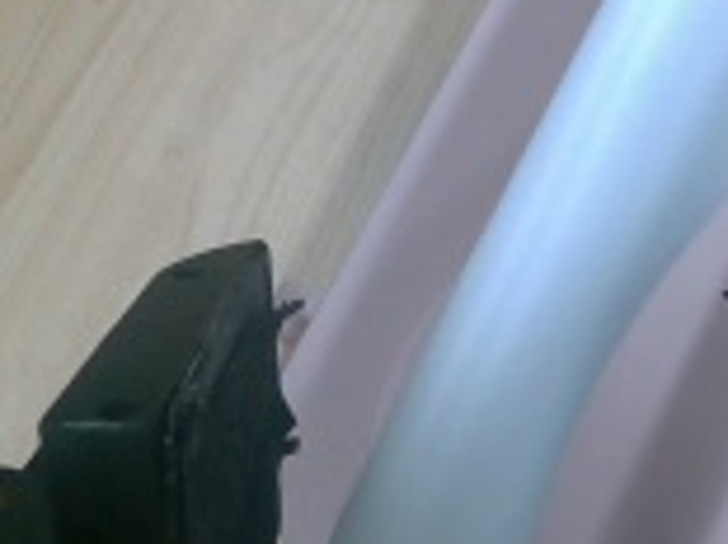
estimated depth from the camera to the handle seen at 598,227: 114 mm
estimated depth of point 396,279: 196 mm
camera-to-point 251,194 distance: 334 mm
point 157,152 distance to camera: 343 mm
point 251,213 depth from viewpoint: 332 mm
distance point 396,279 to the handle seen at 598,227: 84 mm
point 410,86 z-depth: 331 mm
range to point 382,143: 329 mm
